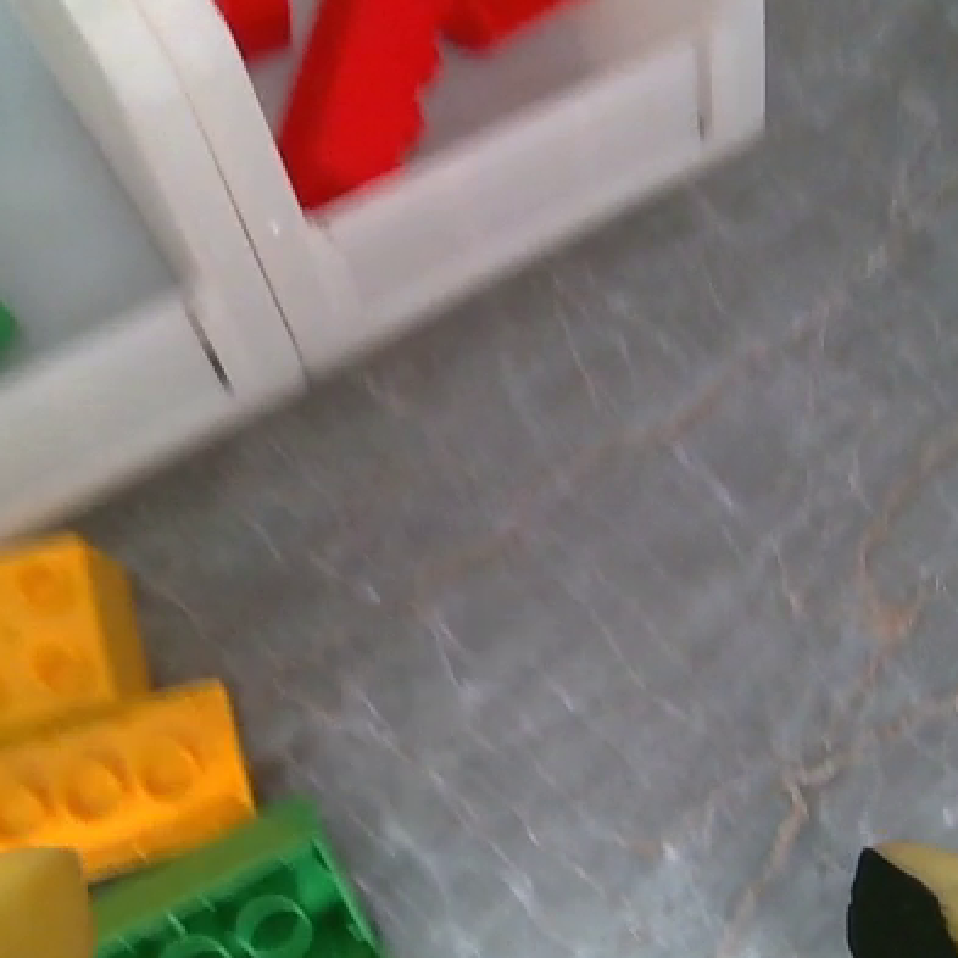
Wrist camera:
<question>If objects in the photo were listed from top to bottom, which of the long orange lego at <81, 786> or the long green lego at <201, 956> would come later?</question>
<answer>the long green lego</answer>
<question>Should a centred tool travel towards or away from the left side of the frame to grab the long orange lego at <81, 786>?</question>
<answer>towards</answer>
